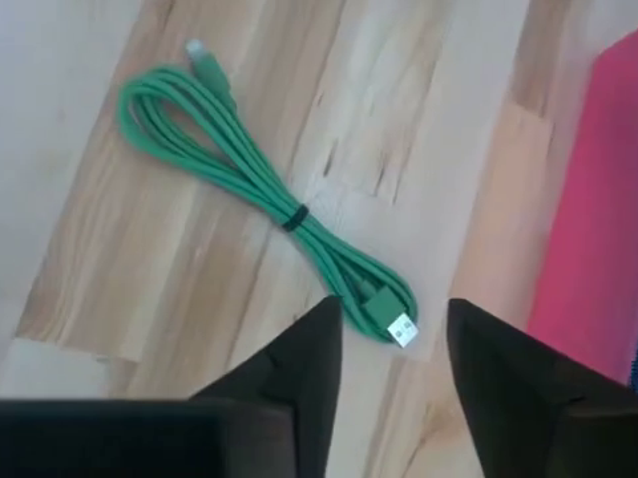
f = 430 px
Q: Relative to the camera, is the surface at (121, 321) nearer than the surface at (403, 264)?
A: Yes
Q: Q: distance between the surface at (121, 321) and the surface at (492, 413)? Use a full sentence.
A: The actual distance between the surface at (121, 321) and the surface at (492, 413) is close to 0.147 m.
Q: how far away is the surface at (371, 209) from the camera in this shot
Use a full sentence.
A: The distance between the lens and the surface at (371, 209) is 0.205 m.
